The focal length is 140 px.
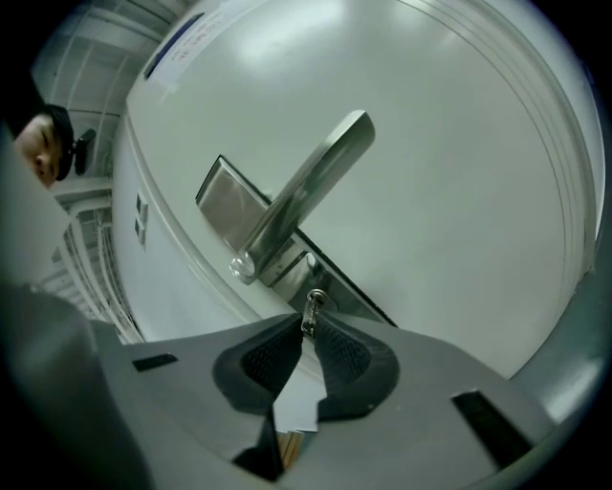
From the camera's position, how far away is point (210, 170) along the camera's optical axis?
0.15m

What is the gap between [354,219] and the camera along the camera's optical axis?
0.435 feet

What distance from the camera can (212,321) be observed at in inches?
12.80

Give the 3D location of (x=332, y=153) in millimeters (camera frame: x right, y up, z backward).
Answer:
(12, 43, -63)

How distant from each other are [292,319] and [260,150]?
6.41 inches

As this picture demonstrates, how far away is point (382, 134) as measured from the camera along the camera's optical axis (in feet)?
0.35

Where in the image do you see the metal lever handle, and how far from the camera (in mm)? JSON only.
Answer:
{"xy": [311, 187], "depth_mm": 71}

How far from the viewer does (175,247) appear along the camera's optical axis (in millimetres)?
259

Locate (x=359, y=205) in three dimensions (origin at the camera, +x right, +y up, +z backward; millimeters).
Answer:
(48, 34, -129)

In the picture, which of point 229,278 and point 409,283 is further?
point 229,278

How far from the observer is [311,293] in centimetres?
14.5

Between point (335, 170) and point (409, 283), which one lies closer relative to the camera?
point (335, 170)

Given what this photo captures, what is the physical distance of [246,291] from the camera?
175 millimetres

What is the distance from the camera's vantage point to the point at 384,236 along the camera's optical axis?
12.9 centimetres

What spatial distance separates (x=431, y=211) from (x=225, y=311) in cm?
39.6

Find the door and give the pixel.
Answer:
[460,144]

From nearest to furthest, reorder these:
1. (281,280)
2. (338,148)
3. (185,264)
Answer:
(338,148), (281,280), (185,264)

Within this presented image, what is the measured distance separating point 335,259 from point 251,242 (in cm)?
9.0

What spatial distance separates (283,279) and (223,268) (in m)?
0.09

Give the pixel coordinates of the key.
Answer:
[313,307]
